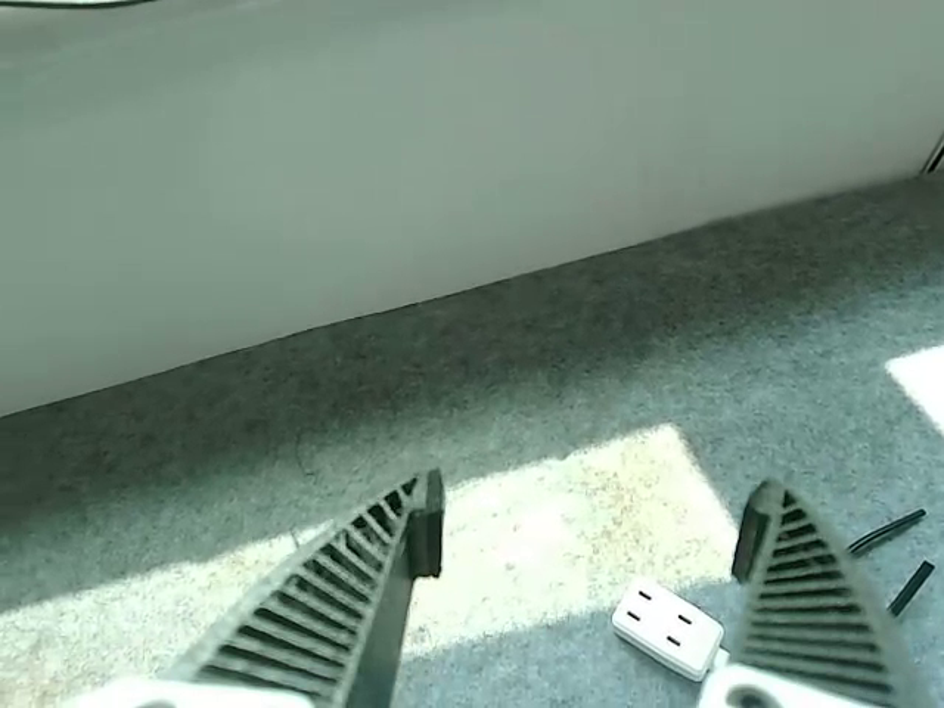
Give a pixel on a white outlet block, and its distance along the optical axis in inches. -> (667, 627), 12.7 inches
